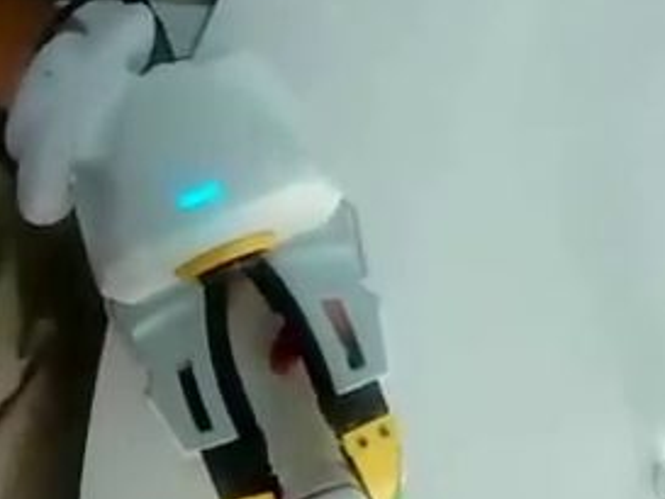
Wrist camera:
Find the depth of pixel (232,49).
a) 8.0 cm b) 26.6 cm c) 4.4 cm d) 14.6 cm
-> b
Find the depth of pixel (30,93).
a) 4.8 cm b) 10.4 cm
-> b
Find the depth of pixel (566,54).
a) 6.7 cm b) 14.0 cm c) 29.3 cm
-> c
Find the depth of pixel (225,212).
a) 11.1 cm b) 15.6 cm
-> a
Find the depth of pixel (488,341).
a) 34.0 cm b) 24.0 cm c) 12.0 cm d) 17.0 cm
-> b
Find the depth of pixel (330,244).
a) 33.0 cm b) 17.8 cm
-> b
